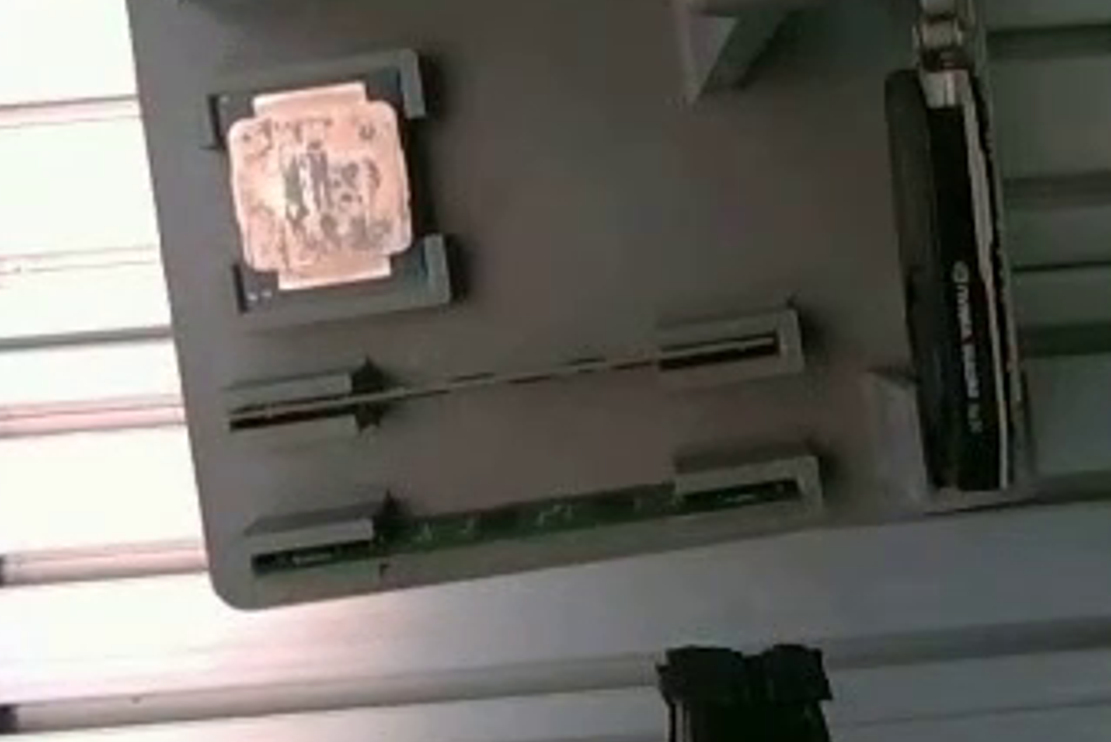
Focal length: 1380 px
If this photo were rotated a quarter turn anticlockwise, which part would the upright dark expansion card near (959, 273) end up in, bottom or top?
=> top
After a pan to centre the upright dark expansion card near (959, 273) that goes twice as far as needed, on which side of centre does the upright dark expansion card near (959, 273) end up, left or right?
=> left
